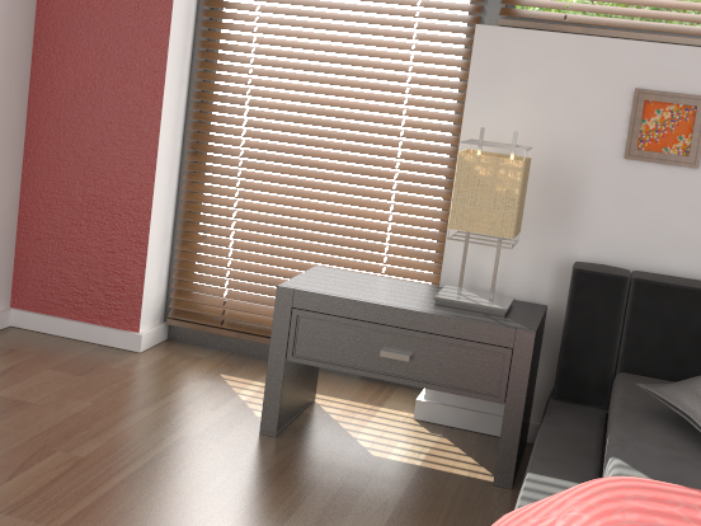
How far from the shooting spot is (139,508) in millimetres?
2540

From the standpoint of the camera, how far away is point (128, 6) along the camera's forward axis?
3.65 m

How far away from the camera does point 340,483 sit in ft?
9.41

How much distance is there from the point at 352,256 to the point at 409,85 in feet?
1.94

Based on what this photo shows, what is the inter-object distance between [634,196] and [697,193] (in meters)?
0.17

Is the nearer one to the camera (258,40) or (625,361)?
(625,361)

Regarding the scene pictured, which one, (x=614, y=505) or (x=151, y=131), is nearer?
(x=614, y=505)

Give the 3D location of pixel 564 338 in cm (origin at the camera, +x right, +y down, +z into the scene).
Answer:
(59, 21, 317)

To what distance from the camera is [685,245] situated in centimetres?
324

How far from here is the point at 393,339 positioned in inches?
119

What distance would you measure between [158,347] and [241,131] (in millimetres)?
802

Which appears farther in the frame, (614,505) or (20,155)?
(20,155)

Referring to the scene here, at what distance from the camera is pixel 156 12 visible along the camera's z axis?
11.9 ft

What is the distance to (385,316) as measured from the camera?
3.02 meters

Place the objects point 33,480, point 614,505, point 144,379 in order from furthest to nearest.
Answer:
1. point 144,379
2. point 33,480
3. point 614,505

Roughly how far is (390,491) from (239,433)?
494 millimetres

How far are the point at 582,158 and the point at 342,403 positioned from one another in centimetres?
105

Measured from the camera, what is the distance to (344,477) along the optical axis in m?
2.92

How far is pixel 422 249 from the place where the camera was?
377cm

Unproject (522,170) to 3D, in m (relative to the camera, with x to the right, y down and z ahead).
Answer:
(0.46, -0.25, 3.02)

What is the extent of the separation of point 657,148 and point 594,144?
17 cm

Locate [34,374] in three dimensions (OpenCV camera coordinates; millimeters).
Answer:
(-963, 340, 3399)

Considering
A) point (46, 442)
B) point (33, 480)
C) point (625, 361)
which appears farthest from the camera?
point (625, 361)
